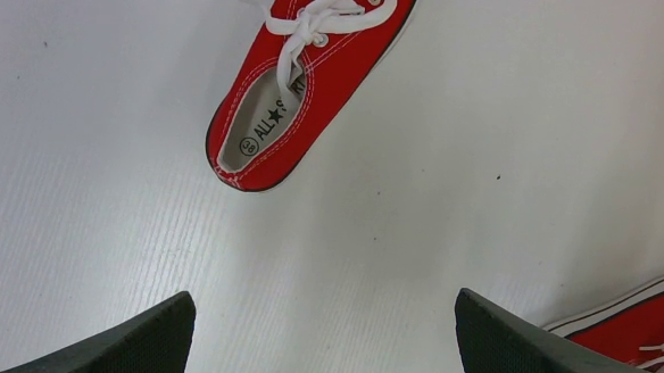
If the picture were gradually cropped from its right side, which of the shoe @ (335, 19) or the red canvas sneaker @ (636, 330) would survive longer? Answer: The shoe.
If pixels are streamed from the bottom row upward, does the shoe arrive before the red canvas sneaker? Answer: No.
After rotating this photo by 360 degrees, is the shoe to the left or right of the red canvas sneaker? Answer: Left.
